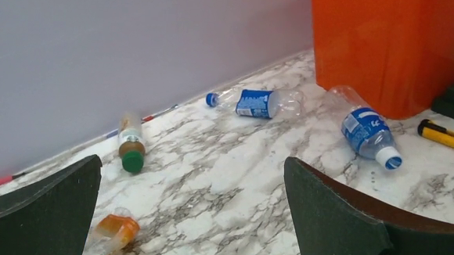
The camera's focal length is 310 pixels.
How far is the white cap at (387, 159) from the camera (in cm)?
44.3
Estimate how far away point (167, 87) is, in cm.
77.2
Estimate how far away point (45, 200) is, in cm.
9.7
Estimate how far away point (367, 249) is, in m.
0.074
